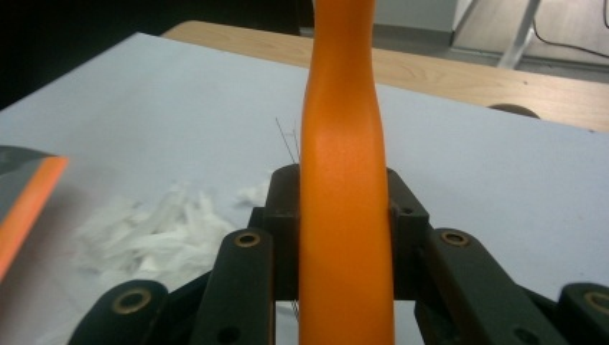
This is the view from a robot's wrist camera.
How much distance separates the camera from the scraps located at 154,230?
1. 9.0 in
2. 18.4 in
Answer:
1.
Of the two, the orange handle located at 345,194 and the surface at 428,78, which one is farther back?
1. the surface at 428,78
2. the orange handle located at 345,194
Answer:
1.
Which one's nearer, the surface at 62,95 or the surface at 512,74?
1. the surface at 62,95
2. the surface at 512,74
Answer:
2.
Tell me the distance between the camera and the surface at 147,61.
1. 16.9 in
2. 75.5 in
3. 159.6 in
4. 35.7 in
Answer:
1.
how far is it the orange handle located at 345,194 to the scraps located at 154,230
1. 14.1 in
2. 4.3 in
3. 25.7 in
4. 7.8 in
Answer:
4.
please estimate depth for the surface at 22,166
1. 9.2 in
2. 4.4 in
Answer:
1.
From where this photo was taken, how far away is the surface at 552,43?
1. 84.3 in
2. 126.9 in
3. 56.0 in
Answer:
3.
